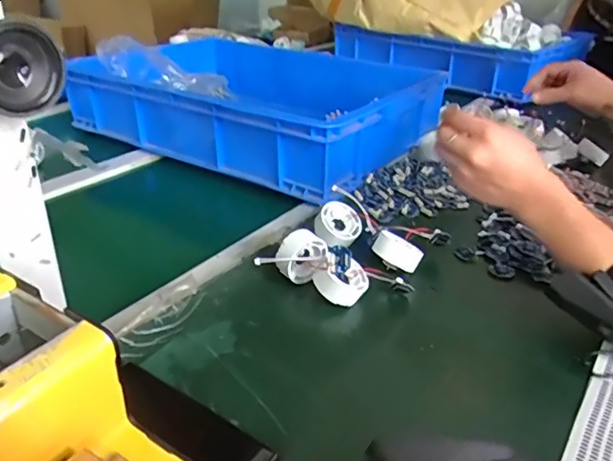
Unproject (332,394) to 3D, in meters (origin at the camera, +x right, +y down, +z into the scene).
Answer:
(0.021, 0.136, 0.430)

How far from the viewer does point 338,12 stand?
1440 mm

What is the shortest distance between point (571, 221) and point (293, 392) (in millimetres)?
319

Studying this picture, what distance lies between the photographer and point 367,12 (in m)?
1.38

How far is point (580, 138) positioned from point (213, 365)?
823 mm

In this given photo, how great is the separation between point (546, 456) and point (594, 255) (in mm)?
210

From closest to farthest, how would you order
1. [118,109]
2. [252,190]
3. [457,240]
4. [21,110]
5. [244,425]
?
[21,110]
[244,425]
[457,240]
[252,190]
[118,109]

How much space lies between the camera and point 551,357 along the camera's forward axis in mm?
485

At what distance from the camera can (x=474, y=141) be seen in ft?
1.69

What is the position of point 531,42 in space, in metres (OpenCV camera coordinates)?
(0.610, -0.510, 1.406)

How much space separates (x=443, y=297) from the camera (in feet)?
1.91

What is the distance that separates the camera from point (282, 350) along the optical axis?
47.5 cm

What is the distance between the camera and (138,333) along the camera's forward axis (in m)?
0.47

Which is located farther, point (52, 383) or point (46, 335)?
point (46, 335)

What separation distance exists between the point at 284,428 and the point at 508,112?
83.0 cm

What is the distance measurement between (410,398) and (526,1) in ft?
6.81

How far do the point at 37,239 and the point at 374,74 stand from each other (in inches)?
30.86

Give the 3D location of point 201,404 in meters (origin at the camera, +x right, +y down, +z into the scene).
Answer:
(-0.083, 0.138, 0.411)

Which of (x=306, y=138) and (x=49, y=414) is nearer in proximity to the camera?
(x=49, y=414)

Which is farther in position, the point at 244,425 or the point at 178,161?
the point at 178,161

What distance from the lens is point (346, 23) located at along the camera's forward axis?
1438 mm

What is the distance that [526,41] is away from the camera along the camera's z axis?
4.570 ft

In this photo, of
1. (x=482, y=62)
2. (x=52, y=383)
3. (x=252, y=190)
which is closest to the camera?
(x=52, y=383)
